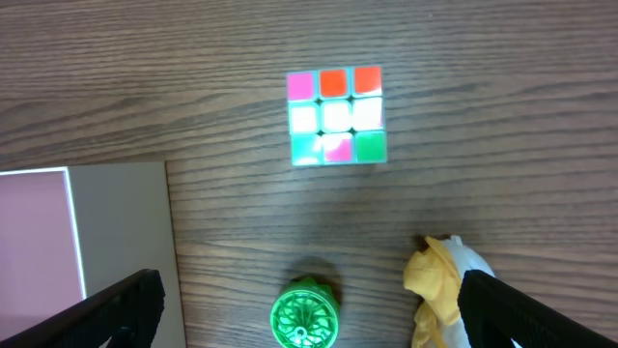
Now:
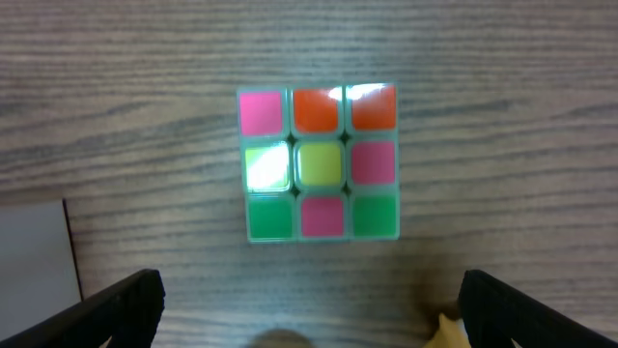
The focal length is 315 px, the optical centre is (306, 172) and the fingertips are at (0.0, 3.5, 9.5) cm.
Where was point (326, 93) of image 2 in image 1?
[339, 72]
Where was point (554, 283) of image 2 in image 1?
[521, 221]
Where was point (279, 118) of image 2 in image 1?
[311, 88]
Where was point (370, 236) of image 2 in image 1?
[368, 160]
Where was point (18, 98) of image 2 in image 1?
[140, 94]
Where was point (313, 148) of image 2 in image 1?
[331, 106]
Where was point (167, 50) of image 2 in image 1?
[237, 59]
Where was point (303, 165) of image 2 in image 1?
[326, 117]
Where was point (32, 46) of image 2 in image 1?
[152, 60]
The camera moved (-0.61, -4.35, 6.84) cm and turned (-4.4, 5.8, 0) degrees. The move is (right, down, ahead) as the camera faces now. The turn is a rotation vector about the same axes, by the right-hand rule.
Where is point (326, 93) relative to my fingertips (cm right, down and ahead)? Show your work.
Match in image 1: (339, 72)
Lens distortion: small
Corrected for the turn = (339, 72) rotated by (4.4, -5.8, 0) degrees = (307, 45)
Parallax in y = 45 − 93 = -48 px
Pixels from centre = 45 − 172 = -127 px
Depth = (focal length × move down − pixels from centre × move ahead) ÷ parallax = (315 × (-4.35) − (-127) × 6.84) ÷ (-48) = (-1370.25 − (-868.68)) ÷ (-48) = -501.57 ÷ (-48) = 10.4 cm
Right of the camera = (x − centre x) × depth ÷ focal length = (326 − 306) × 10.4 ÷ 315 = 0.7 cm
Down from the camera = (y − centre y) × depth ÷ focal length = (93 − 172) × 10.4 ÷ 315 = -2.6 cm
From the fingertips = (right, down, depth) − fingertips = (0.7, -2.6, 10.4) − (0.0, 3.5, 9.5) = (0.7, -6.1, 0.9) cm
Would closing now pinch that exact spot? no
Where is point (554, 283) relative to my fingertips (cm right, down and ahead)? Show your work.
Match in image 1: (521, 221)
Lens distortion: small
Corrected for the turn = (521, 221) rotated by (4.4, -5.8, 0) degrees = (476, 194)
Parallax in y = 194 − 283 = -89 px
Pixels from centre = 194 − 172 = 22 px
Depth = (focal length × move down − pixels from centre × move ahead) ÷ parallax = (315 × (-4.35) − 22 × 6.84) ÷ (-89) = (-1370.25 − 150.48) ÷ (-89) = -1520.73 ÷ (-89) = 17.1 cm
Right of the camera ≈ 13.7 cm
Down from the camera ≈ 6.1 cm
From the fingertips = (right, down, depth) − fingertips = (13.7, 6.1, 17.1) − (0.0, 3.5, 9.5) = (13.7, 2.6, 7.6) cm
Would closing now pinch that exact spot? no
